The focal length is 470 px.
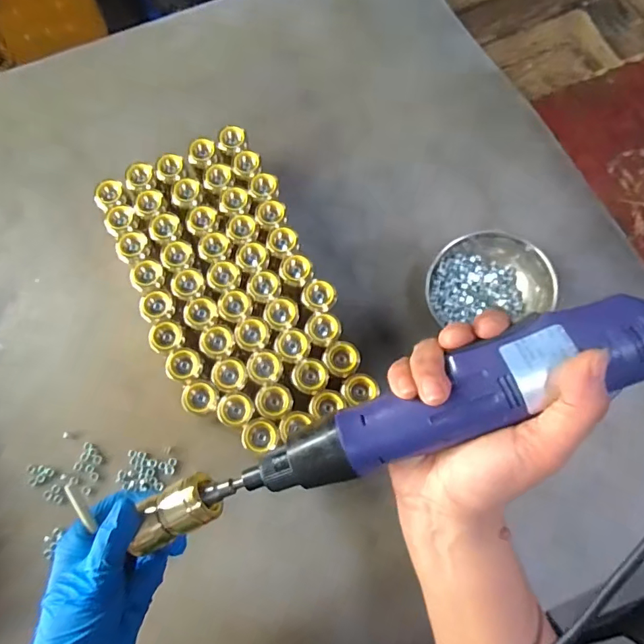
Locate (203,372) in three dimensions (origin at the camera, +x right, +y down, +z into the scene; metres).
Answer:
(-0.107, 0.046, 0.416)

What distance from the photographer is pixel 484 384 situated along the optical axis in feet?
0.787

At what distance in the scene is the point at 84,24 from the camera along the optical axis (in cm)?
104.2

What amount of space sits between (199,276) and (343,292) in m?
0.150

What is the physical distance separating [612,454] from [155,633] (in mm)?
448

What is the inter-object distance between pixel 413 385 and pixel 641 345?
0.337ft

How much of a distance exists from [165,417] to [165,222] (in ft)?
0.627

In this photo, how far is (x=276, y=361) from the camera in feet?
1.375

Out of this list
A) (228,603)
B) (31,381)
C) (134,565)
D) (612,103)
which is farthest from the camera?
(612,103)

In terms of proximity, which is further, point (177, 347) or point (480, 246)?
point (480, 246)

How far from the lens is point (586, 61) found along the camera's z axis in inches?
24.65

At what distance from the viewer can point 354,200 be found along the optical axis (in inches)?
21.08

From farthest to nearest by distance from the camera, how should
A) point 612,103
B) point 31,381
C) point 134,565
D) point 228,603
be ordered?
1. point 612,103
2. point 31,381
3. point 228,603
4. point 134,565

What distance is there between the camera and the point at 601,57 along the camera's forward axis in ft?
2.052

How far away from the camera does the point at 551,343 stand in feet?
0.781

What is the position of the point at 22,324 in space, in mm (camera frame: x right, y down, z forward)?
(-315, 3, 471)

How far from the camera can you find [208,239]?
0.448m

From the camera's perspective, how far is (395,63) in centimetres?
56.6

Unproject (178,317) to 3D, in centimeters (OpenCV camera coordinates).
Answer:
(-13.5, -0.4, 43.2)

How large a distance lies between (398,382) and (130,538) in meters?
0.189

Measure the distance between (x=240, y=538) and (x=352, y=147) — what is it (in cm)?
42.9

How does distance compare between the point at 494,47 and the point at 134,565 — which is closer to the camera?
the point at 134,565
